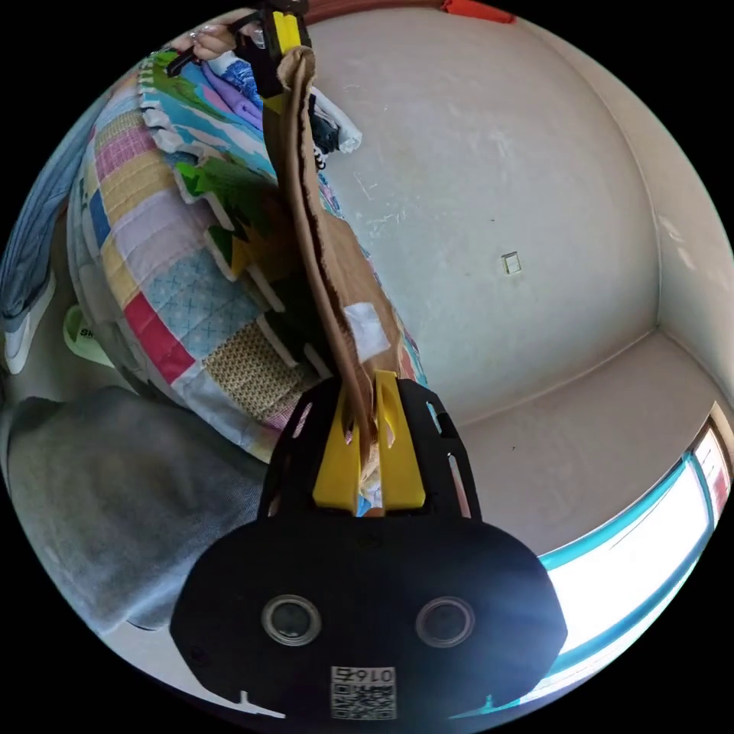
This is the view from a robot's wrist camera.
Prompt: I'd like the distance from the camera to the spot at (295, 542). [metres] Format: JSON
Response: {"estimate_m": 0.04}

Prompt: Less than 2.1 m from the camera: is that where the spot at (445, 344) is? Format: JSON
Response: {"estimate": true}

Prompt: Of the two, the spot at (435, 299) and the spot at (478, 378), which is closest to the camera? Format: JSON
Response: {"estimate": "spot at (435, 299)"}

